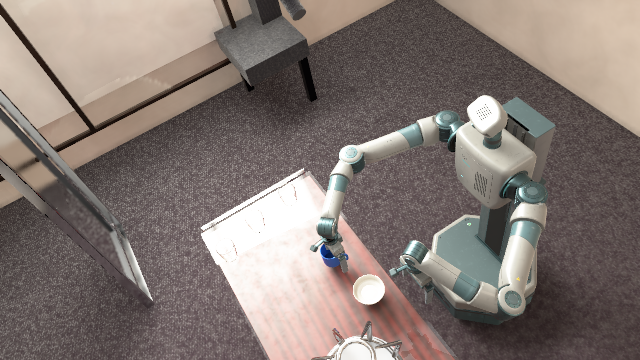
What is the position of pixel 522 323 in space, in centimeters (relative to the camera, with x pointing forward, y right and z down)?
(278.1, 110.2, 78.1)

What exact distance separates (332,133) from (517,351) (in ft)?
6.413

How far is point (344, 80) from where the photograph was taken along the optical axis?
4185mm

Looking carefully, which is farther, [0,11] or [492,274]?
[0,11]

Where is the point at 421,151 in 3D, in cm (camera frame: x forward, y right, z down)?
(360.8, 71.7, -20.1)

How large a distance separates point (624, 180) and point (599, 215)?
1.061ft

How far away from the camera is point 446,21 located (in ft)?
14.469

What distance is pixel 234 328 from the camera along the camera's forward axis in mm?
3051

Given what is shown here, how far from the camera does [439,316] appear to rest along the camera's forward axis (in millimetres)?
2882

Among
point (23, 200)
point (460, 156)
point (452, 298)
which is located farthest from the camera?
point (23, 200)

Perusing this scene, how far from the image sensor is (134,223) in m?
3.664

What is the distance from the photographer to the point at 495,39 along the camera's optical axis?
13.599 feet

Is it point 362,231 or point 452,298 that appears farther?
point 362,231

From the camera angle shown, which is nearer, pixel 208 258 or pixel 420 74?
pixel 208 258

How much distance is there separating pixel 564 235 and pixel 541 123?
1.368 metres

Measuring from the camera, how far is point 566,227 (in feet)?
10.082

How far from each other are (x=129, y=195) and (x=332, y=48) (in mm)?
2085

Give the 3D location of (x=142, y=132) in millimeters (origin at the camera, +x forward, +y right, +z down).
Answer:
(4215, -1464, -392)

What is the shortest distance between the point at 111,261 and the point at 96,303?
67.6cm

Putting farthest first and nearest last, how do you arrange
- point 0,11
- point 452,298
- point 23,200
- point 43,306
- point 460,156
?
point 23,200 > point 43,306 > point 0,11 > point 452,298 > point 460,156

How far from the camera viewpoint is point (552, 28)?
354.5cm

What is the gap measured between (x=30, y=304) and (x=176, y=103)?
1.824m

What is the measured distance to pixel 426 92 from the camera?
394.4 cm
